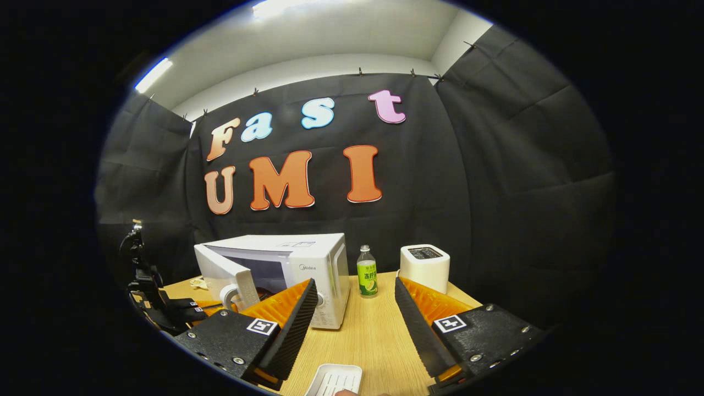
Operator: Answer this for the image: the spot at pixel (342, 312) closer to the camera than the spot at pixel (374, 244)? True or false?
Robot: True
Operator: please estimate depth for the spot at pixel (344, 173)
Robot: Around 79.9 cm
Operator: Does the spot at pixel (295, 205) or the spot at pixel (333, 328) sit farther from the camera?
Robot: The spot at pixel (295, 205)
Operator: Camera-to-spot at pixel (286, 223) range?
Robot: Around 80.4 cm
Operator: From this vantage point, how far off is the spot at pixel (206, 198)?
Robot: Around 82.4 cm
